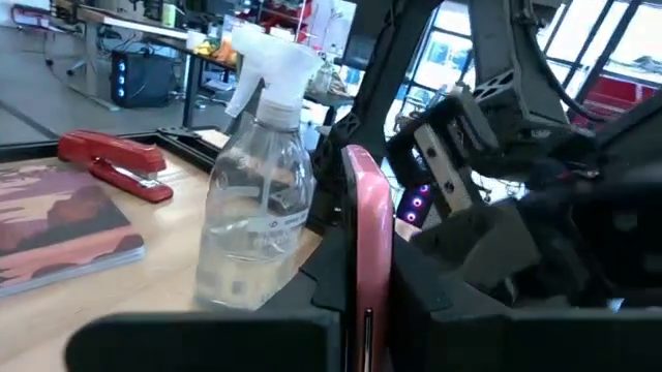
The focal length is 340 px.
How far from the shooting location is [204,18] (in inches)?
141.17

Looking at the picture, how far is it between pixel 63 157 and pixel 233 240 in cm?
39.1

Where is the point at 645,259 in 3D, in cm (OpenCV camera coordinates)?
(13.7, 3.1, 14.5)

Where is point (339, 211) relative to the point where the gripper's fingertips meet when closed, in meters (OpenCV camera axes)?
(0.000, 0.014, 0.390)

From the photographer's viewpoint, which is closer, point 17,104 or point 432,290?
point 432,290

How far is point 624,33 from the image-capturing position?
1.548 meters

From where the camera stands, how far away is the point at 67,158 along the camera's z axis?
47.8cm

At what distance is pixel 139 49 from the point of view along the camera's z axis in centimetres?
334.2

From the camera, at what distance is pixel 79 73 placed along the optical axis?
11.412 ft

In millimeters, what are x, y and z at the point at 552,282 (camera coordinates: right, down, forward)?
(107, 46, 162)

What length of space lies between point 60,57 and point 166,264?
476.7 centimetres

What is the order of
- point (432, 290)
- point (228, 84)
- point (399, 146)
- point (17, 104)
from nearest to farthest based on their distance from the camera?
point (432, 290) < point (399, 146) < point (17, 104) < point (228, 84)

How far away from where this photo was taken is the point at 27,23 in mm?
4069

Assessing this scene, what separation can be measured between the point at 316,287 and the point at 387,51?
401 mm

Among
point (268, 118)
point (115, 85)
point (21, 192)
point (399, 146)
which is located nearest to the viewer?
point (399, 146)

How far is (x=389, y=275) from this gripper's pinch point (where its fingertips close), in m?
0.032

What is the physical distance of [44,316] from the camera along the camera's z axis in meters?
0.269

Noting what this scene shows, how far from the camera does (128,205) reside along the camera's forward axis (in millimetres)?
435

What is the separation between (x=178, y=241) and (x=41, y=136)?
8.835 ft

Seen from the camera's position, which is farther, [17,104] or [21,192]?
[17,104]

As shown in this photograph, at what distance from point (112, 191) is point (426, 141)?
1.446 ft

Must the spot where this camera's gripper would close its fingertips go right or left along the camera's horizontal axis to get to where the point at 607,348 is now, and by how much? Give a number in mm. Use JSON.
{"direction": "right", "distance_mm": 19}

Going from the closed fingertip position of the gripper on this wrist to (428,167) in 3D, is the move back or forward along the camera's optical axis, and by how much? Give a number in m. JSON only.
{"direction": "forward", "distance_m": 0.084}

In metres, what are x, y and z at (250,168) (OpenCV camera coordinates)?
(-0.061, -0.015, 0.246)

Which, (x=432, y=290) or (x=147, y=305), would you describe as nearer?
(x=432, y=290)

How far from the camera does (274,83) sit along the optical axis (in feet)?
0.739
